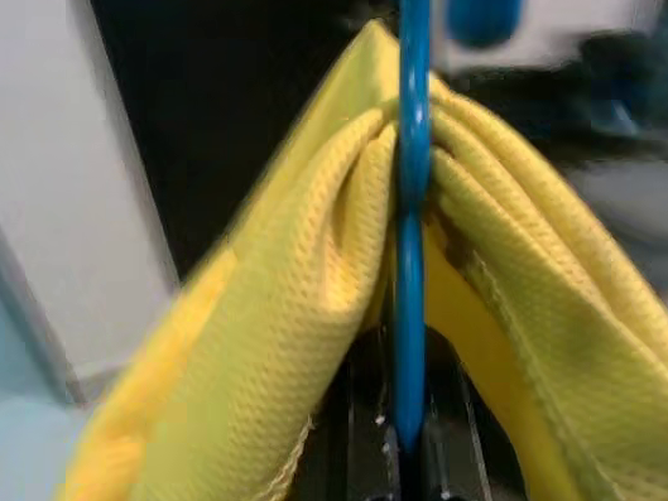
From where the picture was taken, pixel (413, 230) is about 3 inches away.
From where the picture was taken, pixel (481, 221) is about 3 inches away.
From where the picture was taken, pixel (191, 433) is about 3 inches away.
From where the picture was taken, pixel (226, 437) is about 3 inches away.
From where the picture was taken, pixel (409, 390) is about 3 inches away.
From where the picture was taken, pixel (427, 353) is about 3 inches away.
